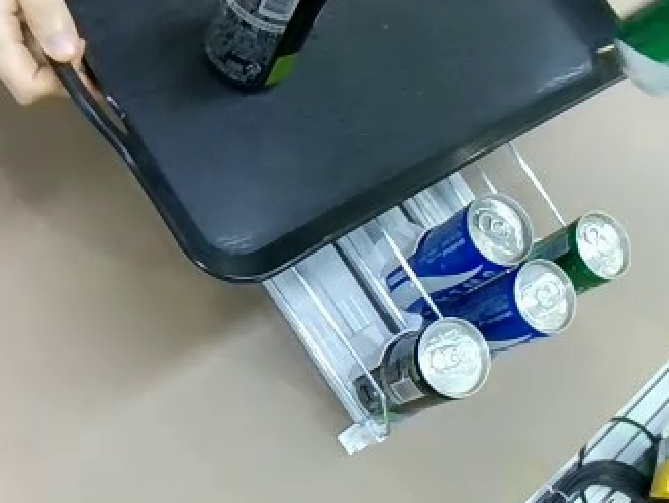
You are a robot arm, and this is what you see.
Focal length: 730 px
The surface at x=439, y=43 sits 51.8 cm from the camera.
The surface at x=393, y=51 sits 50.1 cm from the camera.
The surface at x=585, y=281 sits 51.2 cm from the camera.
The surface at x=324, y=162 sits 45.7 cm from the camera.
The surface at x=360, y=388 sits 54.7 cm from the camera.
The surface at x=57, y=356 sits 49.0 cm from the camera.
